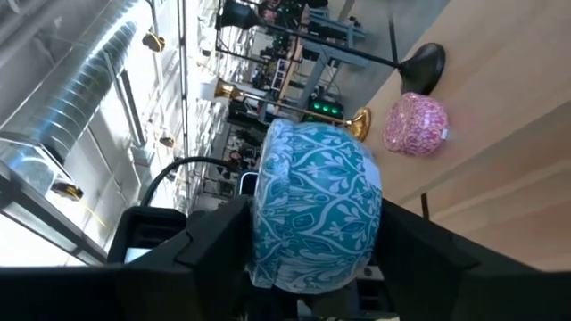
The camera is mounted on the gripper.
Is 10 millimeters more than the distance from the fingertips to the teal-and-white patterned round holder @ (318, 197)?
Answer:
no
